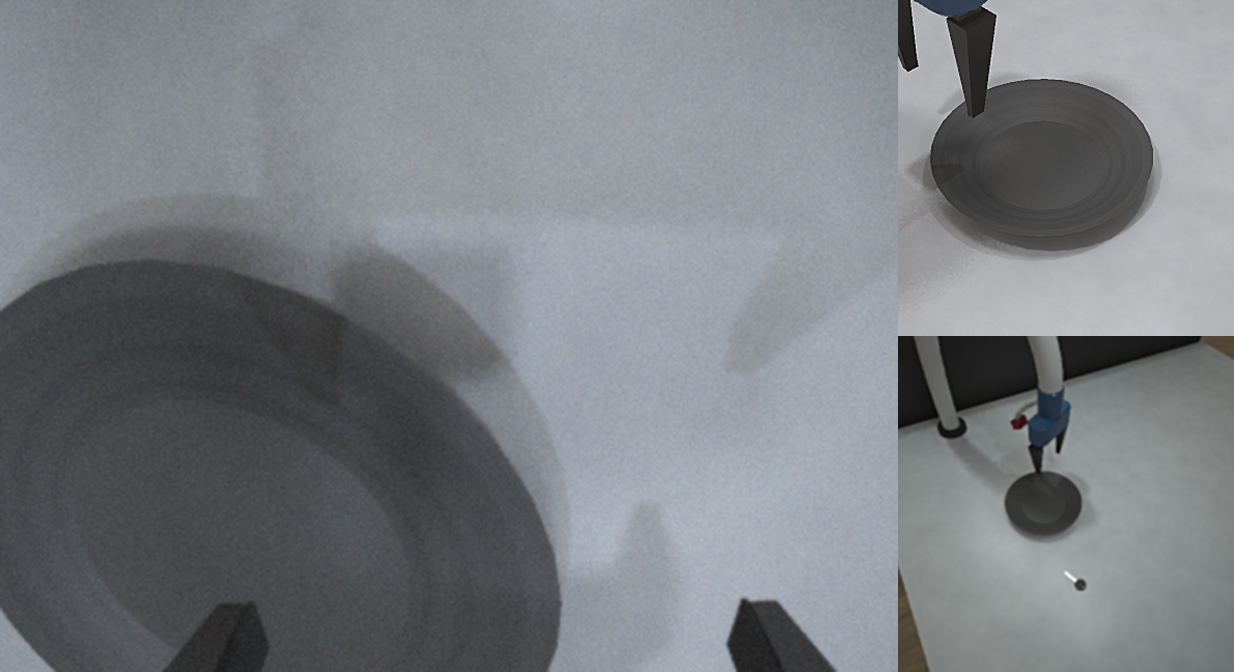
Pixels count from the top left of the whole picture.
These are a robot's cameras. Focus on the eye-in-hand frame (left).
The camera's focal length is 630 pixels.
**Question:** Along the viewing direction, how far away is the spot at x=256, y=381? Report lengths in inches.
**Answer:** 6

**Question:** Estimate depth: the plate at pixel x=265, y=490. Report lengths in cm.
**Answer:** 17

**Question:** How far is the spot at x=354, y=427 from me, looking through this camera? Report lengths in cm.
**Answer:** 16

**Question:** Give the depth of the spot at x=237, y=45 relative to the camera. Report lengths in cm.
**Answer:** 13

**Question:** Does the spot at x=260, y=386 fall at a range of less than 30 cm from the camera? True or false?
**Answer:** True

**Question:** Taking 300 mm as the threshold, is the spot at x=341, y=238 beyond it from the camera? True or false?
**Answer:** False

